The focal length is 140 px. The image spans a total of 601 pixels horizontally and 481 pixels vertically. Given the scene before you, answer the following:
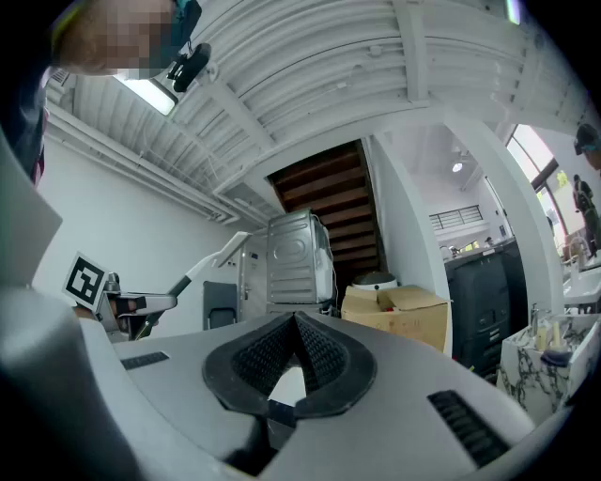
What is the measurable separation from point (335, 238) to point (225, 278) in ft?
6.62

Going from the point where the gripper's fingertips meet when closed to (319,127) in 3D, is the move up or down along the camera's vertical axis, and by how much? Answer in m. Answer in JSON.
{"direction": "up", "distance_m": 1.144}

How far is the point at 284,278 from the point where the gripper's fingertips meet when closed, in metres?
1.12

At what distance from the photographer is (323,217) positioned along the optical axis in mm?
2135

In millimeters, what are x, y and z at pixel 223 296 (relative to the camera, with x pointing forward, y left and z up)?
(1983, 1192, -886)

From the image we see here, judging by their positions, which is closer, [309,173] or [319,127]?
[319,127]

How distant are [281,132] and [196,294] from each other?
2.41m

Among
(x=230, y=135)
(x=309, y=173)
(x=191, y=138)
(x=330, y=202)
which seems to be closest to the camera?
(x=191, y=138)

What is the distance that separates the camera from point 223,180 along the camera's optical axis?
1.88 metres

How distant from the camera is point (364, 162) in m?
1.50

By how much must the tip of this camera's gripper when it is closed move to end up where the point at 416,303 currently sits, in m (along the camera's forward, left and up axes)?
(0.445, -0.583, -0.264)

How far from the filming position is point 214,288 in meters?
1.88

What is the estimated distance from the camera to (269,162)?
149.9cm

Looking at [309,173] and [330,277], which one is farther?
[309,173]

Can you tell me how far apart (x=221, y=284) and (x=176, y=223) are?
3.762 feet

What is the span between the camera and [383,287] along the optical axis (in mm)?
1329

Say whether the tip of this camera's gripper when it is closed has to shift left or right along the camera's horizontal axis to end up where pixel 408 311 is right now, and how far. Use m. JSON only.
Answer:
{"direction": "right", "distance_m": 0.499}

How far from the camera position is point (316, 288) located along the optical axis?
1.05 meters

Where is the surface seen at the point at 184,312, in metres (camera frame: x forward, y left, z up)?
(1.470, 1.552, -0.974)

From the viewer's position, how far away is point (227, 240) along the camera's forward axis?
8.193 feet

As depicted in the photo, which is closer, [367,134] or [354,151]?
[367,134]

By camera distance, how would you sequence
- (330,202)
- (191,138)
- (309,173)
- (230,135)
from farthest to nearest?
(330,202) > (309,173) > (230,135) > (191,138)

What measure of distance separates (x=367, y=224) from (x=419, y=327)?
176.3 cm

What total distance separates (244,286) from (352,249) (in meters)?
2.13

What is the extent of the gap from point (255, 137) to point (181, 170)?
49.99 inches

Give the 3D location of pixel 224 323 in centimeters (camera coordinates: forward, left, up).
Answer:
(183.9, 115.0, -128.2)

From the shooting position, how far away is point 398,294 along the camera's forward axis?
80.7cm
